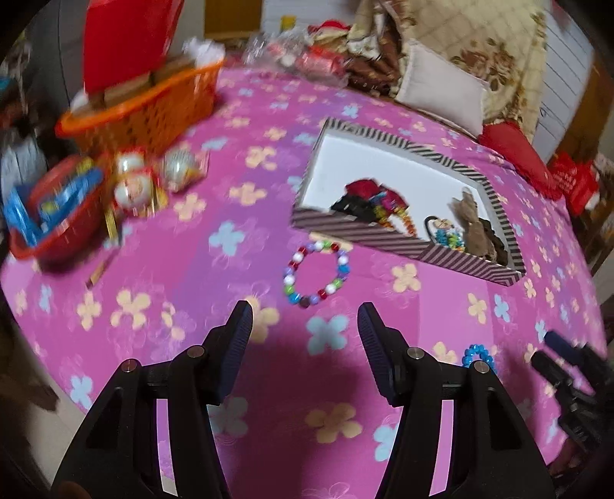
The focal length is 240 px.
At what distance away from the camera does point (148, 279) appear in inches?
7.81

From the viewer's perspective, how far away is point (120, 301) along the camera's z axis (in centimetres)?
17.9

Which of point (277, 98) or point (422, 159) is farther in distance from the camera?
point (277, 98)

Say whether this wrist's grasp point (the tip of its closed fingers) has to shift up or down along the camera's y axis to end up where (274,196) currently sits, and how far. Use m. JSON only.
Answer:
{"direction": "up", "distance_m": 0.102}

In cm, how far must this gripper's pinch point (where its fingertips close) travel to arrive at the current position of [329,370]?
8.0

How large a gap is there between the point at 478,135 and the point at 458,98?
0.17 meters

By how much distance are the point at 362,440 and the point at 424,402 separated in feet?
0.46

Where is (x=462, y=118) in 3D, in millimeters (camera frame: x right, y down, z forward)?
(634, -530, 673)

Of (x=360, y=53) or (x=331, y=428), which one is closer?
(x=331, y=428)

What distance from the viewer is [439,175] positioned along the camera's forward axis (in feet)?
1.20

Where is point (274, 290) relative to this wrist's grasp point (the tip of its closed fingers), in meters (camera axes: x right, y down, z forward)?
(-0.026, 0.000, 0.081)

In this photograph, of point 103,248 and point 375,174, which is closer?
point 103,248

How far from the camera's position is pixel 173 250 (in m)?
0.22

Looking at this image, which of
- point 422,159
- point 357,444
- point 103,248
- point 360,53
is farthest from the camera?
point 360,53

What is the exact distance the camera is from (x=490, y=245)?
23.7 cm

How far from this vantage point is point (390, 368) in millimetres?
72

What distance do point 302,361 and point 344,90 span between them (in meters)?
0.73

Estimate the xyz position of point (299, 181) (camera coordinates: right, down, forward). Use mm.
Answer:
(-6, -92, 301)

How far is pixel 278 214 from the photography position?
26.4cm

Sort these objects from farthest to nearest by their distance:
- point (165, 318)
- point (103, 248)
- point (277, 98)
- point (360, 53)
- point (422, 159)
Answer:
point (360, 53) > point (277, 98) > point (422, 159) > point (103, 248) > point (165, 318)

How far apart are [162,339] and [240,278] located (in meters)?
0.09

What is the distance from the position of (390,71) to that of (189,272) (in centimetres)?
95.0

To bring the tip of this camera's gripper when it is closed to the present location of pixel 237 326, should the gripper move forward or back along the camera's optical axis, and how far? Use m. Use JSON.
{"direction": "back", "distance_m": 0.036}

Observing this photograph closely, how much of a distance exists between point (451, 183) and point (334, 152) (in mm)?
226

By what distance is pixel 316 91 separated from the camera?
55.2 cm

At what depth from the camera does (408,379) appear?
0.219 ft

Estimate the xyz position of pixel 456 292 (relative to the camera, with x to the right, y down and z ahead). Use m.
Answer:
(0.178, 0.048, 0.233)
